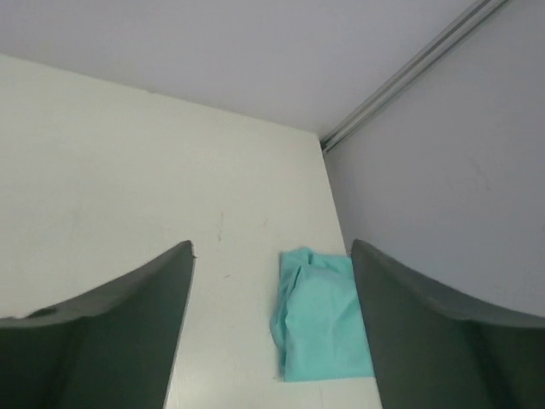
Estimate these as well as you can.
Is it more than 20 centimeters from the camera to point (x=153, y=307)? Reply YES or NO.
NO

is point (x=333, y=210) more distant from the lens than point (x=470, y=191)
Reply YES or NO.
YES

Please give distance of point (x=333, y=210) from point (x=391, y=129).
21.3 centimeters

